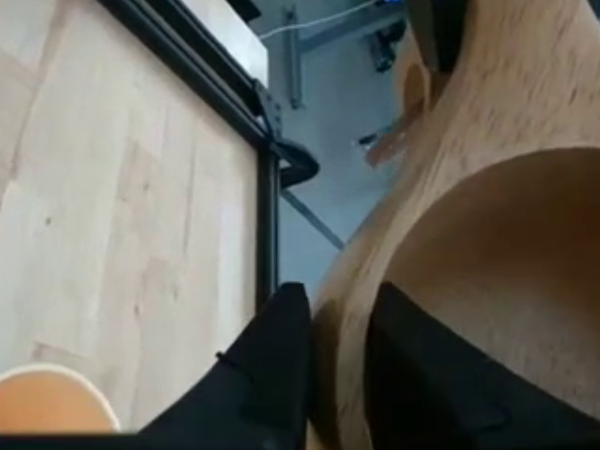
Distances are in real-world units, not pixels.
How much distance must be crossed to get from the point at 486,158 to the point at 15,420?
206mm

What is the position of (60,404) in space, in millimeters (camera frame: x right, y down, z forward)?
(-93, 69, 232)

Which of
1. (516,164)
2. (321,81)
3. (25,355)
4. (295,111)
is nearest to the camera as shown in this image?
(516,164)

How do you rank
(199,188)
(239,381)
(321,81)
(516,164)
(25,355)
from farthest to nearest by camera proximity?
(321,81) → (199,188) → (25,355) → (516,164) → (239,381)

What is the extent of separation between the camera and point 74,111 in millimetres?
454

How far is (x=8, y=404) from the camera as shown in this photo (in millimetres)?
215

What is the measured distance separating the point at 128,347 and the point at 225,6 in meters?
0.455

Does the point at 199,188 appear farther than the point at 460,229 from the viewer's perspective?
Yes

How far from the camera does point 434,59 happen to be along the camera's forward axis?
118 mm

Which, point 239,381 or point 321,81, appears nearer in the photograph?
point 239,381

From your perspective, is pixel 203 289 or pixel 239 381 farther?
pixel 203 289

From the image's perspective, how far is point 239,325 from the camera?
585 mm

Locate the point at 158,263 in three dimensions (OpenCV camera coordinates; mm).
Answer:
(-119, 32, 501)

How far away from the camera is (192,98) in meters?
0.610

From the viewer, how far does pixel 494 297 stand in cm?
12.4

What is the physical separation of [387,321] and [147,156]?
46.4 cm

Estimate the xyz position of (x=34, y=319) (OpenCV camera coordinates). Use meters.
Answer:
(-0.169, 0.060, 0.379)

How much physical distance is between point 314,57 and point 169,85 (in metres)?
3.021

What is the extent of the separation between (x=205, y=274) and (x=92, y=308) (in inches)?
5.67

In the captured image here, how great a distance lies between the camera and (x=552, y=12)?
11.4 cm

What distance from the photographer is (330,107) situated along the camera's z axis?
3582 mm

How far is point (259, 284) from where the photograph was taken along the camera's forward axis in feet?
2.065

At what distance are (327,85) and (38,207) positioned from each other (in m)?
3.330
